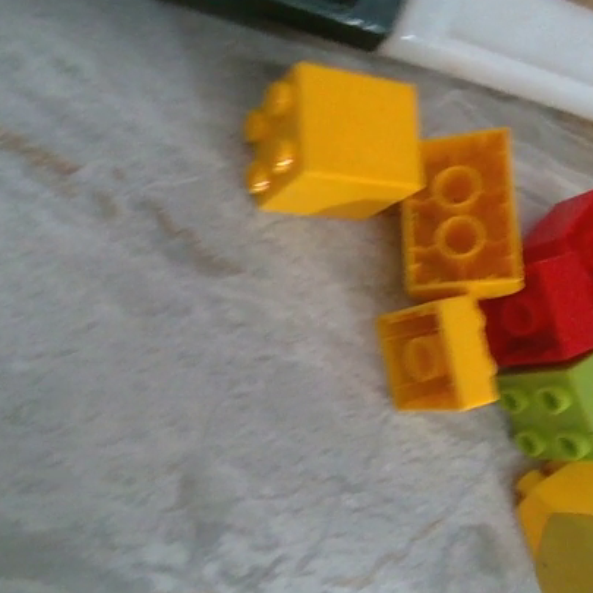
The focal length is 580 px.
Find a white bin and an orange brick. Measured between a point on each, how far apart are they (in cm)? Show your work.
White bin: at (529, 44), depth ~ 17.7 cm
Orange brick: at (437, 352), depth ~ 16.8 cm
Offset across the image ~ 10.1 cm
Depth offset = 17.7 - 16.8 = 0.9 cm
Distance = sqrt(offset across the image**2 + depth offset**2) = sqrt(10.1**2 + 0.9**2) = 10.1 cm
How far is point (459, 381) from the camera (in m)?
0.159
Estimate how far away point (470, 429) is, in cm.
19.7
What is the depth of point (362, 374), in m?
0.184
